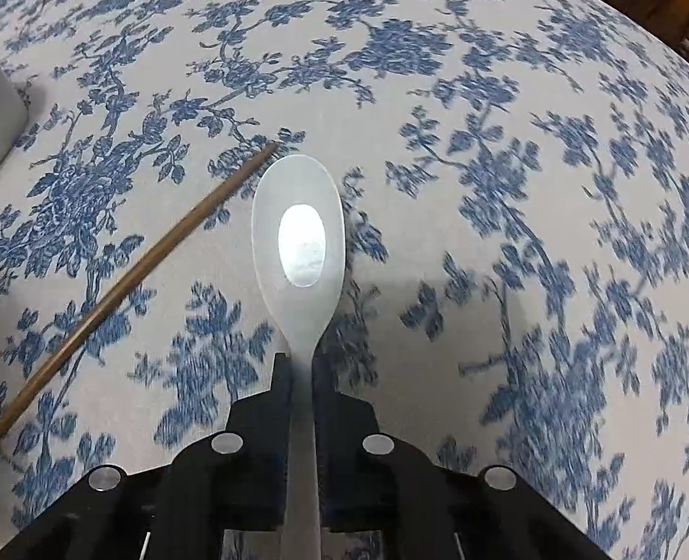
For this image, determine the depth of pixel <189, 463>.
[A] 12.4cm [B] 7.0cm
B
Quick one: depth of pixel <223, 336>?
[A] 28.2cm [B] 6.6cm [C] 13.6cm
C
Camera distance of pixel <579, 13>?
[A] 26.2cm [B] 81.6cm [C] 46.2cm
A
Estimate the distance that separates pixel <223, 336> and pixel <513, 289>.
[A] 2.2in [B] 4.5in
B
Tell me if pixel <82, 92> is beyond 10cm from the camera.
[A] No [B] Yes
B
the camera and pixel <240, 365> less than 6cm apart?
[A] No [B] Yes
A
